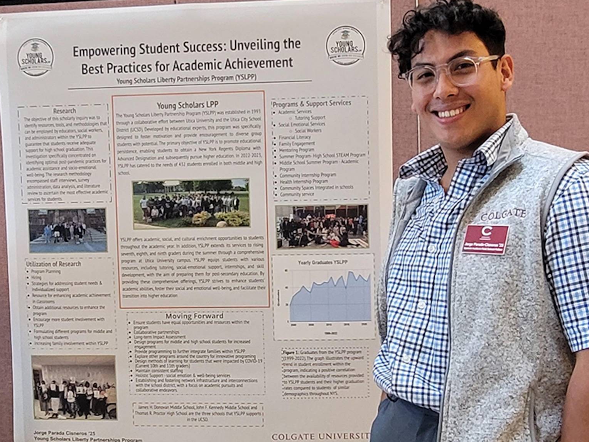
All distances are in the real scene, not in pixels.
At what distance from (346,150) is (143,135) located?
21.5 inches

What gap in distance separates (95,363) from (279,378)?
0.52 m

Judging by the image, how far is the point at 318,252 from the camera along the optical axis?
1.48 m

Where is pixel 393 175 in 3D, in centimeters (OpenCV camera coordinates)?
(26, -12, 148)

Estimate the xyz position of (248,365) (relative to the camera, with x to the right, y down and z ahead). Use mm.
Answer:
(-124, 390, 1510)

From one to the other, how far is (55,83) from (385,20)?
898mm

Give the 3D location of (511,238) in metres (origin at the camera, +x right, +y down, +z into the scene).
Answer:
(0.32, 0.03, 0.84)

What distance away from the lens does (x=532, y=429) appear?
83 centimetres

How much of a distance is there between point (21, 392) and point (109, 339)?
31 centimetres

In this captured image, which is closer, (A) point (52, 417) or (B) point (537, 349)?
(B) point (537, 349)

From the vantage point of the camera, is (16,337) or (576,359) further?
(16,337)

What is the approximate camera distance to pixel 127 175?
1515 mm

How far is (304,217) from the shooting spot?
1486mm

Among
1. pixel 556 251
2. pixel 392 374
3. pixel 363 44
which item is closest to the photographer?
pixel 556 251

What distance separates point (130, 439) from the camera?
1.55 metres

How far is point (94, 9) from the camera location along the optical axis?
149 cm

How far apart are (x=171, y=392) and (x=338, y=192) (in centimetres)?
71

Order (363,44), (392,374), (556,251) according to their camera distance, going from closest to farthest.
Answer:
1. (556,251)
2. (392,374)
3. (363,44)

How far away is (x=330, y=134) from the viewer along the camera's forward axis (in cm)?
146

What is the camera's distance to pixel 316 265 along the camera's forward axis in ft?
4.87

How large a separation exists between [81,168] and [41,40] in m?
0.36

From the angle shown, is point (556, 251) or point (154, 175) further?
point (154, 175)

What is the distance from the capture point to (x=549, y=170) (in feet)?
2.75
